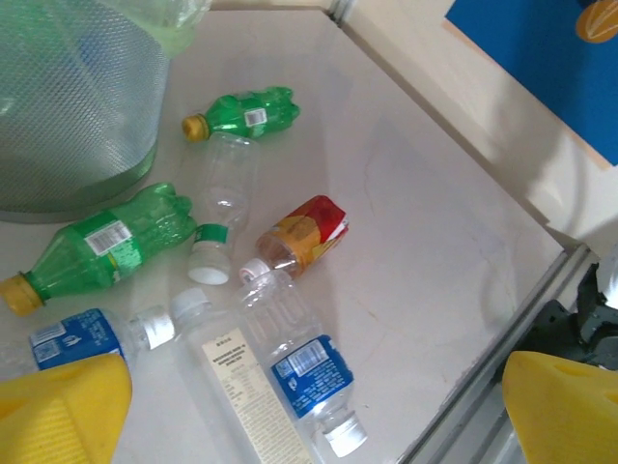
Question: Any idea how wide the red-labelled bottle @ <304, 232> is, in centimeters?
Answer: Approx. 5.4 centimeters.

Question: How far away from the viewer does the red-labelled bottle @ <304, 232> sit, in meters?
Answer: Approx. 0.386 meters.

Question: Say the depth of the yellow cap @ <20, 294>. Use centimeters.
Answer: Approx. 27.3 centimeters.

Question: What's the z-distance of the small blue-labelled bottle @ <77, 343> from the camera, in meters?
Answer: Approx. 0.250 meters.

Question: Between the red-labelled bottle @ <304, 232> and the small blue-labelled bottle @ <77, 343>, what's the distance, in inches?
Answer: Approx. 8.5 inches.

